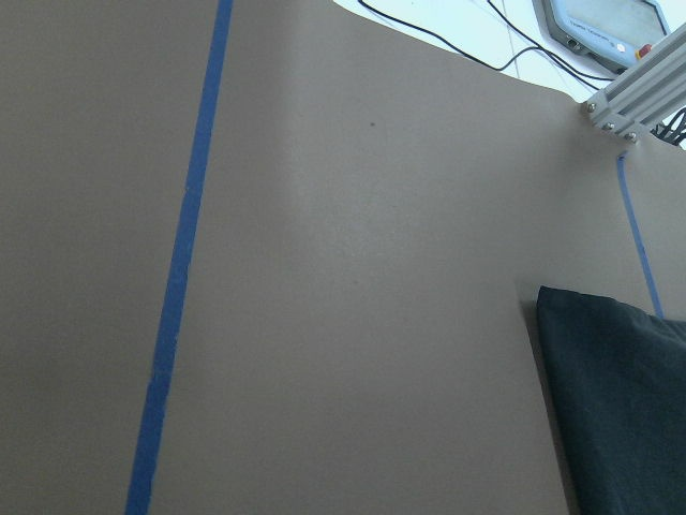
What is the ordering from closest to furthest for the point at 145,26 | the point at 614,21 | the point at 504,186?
the point at 145,26 < the point at 504,186 < the point at 614,21

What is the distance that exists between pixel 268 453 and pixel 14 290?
145mm

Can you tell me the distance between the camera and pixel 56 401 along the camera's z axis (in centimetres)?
22.3

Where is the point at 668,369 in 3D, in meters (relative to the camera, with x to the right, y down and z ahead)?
(0.264, 0.089, 0.405)

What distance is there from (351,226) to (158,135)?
0.13 m

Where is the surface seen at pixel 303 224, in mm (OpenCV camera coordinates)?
(-25, -23, 317)

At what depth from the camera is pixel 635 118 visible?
0.49 m

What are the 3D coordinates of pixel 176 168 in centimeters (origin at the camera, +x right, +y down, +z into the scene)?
(-9.9, -5.4, 29.5)

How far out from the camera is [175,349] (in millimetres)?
253

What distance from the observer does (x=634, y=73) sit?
466mm

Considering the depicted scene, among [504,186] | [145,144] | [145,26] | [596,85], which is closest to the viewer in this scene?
[145,144]

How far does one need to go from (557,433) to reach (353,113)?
0.878 ft

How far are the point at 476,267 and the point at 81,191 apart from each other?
0.26 metres

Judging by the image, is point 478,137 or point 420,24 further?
point 420,24

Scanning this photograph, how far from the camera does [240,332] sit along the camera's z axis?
0.887 feet

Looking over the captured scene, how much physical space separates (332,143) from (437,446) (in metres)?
0.21

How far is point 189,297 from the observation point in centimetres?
26.7

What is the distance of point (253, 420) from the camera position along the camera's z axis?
254 millimetres

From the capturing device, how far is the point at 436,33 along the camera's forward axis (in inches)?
25.76

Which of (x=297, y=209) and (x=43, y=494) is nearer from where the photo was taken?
(x=43, y=494)

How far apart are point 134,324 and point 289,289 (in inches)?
3.41

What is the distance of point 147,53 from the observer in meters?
0.32

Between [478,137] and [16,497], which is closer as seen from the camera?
[16,497]
